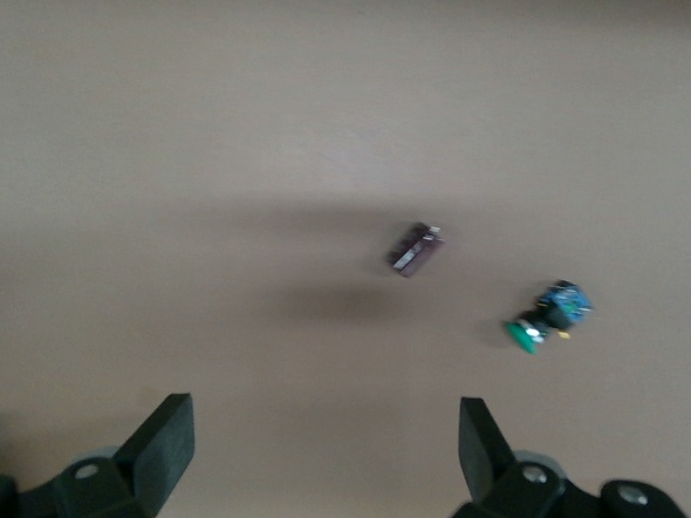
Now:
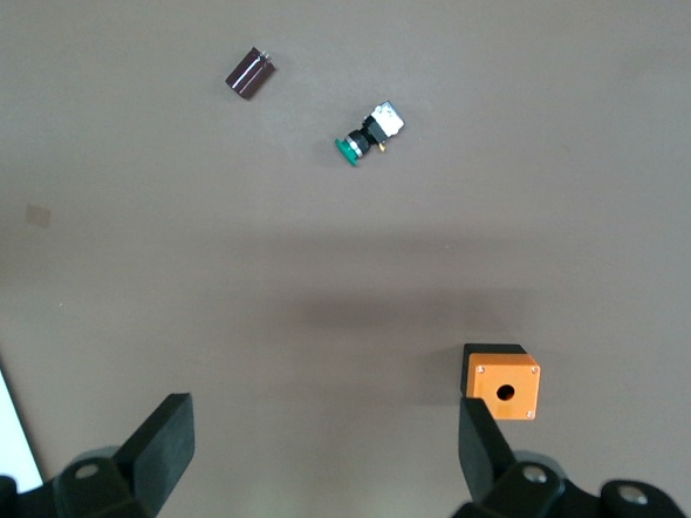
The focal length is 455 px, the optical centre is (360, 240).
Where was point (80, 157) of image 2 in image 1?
[206, 334]
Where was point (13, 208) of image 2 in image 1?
[124, 388]
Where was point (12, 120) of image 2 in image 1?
[130, 292]
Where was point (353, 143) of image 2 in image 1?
[531, 330]
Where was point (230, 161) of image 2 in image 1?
[380, 340]
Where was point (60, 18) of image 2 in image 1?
[195, 182]
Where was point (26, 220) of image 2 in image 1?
[137, 402]
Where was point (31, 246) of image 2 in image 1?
hidden
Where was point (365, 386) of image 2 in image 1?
out of view
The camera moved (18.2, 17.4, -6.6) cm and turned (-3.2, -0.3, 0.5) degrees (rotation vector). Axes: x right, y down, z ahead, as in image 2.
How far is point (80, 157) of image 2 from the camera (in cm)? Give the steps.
Match in image 1: (206, 334)
Lens distortion: small
With the camera's turn undone = (206, 334) rotated by (3.2, 0.3, -0.5) degrees = (211, 309)
Parallax in y = 309 - 157 = 152 px
Pixels from centre = 309 - 240 = 69 px
Depth = (focal length * move down - pixels from centre * move ahead) / parallax = (455 * 17.4 - 69 * (-6.6)) / 152 = (7917 - (-455.4)) / 152 = 8372.4 / 152 = 55.1 cm
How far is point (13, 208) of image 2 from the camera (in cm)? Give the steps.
Match in image 1: (124, 388)
Lens distortion: small
With the camera's turn undone = (124, 388) rotated by (3.2, 0.3, -0.5) degrees = (132, 362)
Parallax in y = 362 - 208 = 154 px
Pixels from centre = 362 - 240 = 122 px
Depth = (focal length * move down - pixels from centre * move ahead) / parallax = (455 * 17.4 - 122 * (-6.6)) / 154 = (7917 - (-805.2)) / 154 = 8722.2 / 154 = 56.6 cm
